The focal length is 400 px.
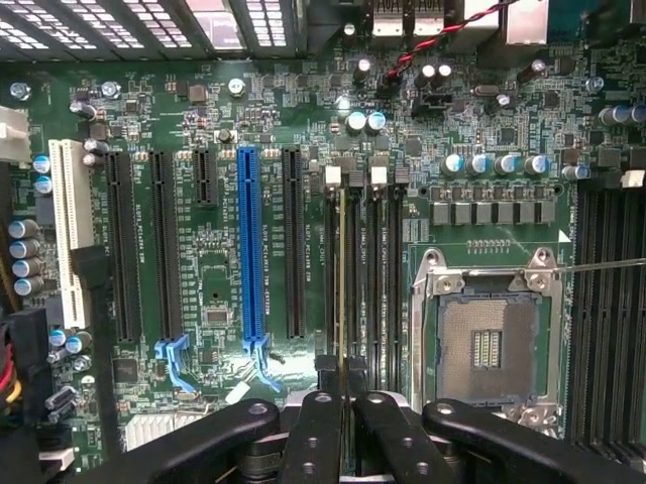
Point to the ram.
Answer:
(343, 282)

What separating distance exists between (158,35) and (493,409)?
0.766 ft

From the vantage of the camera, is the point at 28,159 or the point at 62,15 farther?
the point at 28,159

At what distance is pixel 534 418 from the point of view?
7.91 inches

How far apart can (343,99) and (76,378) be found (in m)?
0.193

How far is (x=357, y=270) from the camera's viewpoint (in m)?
0.193

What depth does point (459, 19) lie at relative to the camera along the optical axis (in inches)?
6.36

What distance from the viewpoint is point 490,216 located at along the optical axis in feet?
0.618

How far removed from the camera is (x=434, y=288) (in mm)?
193

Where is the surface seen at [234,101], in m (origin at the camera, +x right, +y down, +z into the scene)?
(-0.041, -0.069, 0.187)

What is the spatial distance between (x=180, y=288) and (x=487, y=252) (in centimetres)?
15.3

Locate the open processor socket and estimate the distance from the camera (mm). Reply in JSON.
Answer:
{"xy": [490, 347], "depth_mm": 200}

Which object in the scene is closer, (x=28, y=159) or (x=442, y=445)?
(x=442, y=445)

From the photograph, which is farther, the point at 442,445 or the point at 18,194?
the point at 18,194

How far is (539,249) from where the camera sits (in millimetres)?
196

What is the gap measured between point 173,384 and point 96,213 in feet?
0.306

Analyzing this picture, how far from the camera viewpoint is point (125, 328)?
19.0 centimetres

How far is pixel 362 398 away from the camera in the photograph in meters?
0.113

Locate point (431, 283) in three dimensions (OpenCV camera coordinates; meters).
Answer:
(0.054, 0.018, 0.196)
